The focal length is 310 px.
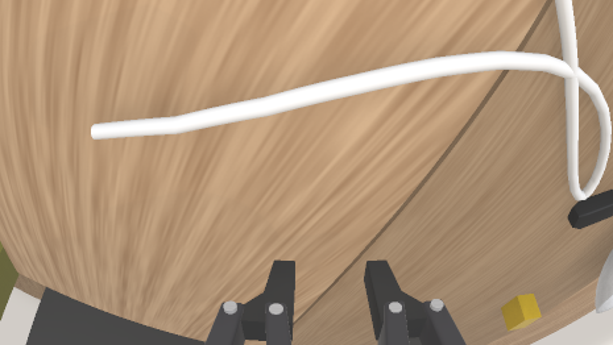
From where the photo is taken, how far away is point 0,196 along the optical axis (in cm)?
12.7

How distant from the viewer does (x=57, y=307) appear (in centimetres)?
31.5

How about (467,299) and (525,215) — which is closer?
(525,215)

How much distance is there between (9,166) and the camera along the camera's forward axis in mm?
111

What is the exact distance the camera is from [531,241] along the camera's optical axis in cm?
15.7

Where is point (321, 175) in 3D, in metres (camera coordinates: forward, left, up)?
(0.120, -0.006, -0.001)

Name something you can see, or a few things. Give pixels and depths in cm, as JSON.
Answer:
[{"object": "block", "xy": [521, 311], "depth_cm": 20.9}, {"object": "plug", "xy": [597, 208], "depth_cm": 12.1}]

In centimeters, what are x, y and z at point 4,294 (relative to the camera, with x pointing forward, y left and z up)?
(115.3, 193.9, -74.6)

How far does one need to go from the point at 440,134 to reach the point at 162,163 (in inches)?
4.29

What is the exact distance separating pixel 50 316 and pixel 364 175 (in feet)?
1.579

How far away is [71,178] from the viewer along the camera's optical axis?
0.388 ft

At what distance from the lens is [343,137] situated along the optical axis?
108mm

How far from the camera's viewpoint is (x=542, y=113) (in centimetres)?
9.4

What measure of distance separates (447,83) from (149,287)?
223 millimetres

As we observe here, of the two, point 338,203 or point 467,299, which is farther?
point 467,299

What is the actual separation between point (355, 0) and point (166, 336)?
49.4 cm

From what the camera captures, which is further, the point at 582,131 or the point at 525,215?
the point at 525,215

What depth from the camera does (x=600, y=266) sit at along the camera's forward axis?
0.680ft
